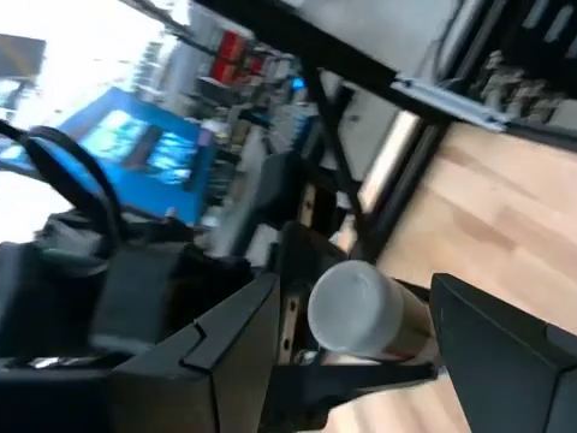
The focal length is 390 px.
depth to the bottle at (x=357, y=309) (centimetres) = 13.1
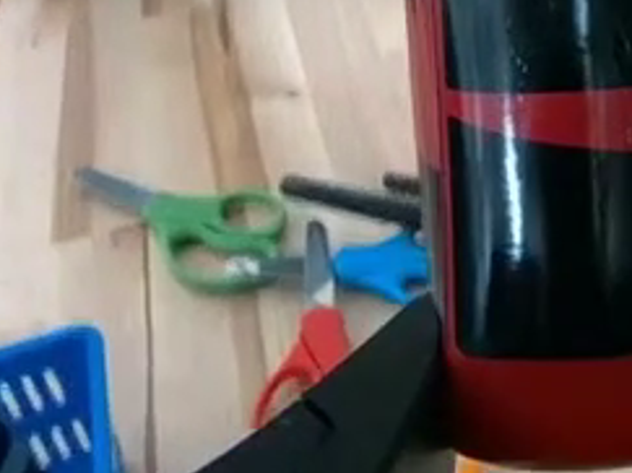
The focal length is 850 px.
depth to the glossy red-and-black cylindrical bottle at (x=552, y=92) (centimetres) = 7.8
